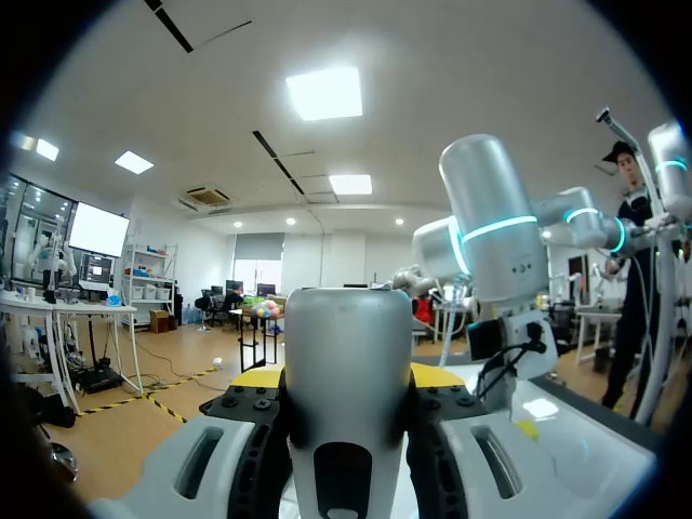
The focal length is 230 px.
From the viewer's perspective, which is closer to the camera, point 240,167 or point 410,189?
point 240,167

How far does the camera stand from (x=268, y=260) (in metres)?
5.149

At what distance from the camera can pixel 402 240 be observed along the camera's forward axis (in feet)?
16.374

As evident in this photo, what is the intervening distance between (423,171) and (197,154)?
3.047 meters

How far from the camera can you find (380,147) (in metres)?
2.414

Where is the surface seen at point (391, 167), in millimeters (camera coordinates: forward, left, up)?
(2833, -543, 1351)

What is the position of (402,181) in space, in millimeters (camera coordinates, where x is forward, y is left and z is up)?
(3205, -770, 1298)

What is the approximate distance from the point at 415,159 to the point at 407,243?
8.372 ft

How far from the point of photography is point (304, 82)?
1.350 m

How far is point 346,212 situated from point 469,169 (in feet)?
14.078

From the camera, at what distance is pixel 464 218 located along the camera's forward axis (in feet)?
0.732

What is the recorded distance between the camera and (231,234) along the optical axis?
17.554ft

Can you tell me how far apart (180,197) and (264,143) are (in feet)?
8.081

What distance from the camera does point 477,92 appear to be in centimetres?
131.9

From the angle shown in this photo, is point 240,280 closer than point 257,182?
No

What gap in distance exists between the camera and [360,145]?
2391 millimetres

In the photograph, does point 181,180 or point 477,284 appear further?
point 181,180
